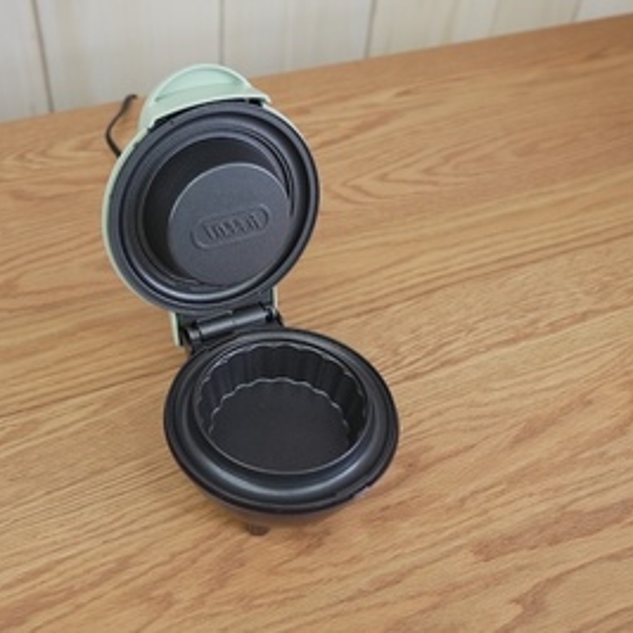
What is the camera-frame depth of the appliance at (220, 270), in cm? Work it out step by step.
Edges: (170, 75), (317, 513)
True size across the view: about 25.9 cm
Apparent size = sqrt((317 - 170)^2 + (513 - 75)^2) = 462 px
Focal length: about 790 px
Distance from the camera = focal length * true size / apparent size = 790 * 25.9 / 462 = 44.3 cm
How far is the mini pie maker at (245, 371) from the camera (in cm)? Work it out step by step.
Edges: (169, 75), (313, 512)
True size across the view: about 25.8 cm
Apparent size = sqrt((313 - 169)^2 + (512 - 75)^2) = 460 px
Distance from the camera = focal length * true size / apparent size = 790 * 25.8 / 460 = 44.3 cm
